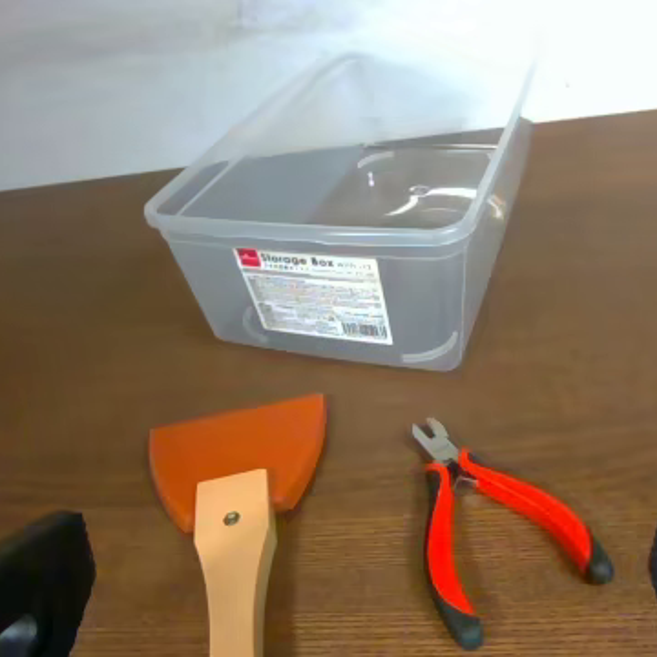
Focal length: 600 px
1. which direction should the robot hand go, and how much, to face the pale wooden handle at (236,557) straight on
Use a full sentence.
The planar move that aligns the end effector with the pale wooden handle at (236,557) is 59 mm left and 126 mm down.
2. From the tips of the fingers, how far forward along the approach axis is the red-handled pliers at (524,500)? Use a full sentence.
Depth-wise, along the approach, the red-handled pliers at (524,500) lies in front of the fingers by 130 mm.
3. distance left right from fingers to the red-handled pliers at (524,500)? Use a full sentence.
Lining my fingers up with the red-handled pliers at (524,500) takes a sideways move of 66 mm right.
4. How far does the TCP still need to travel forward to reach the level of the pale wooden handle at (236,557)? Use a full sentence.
In the gripper's forward direction, the gap from the tips to the pale wooden handle at (236,557) measures 112 mm.
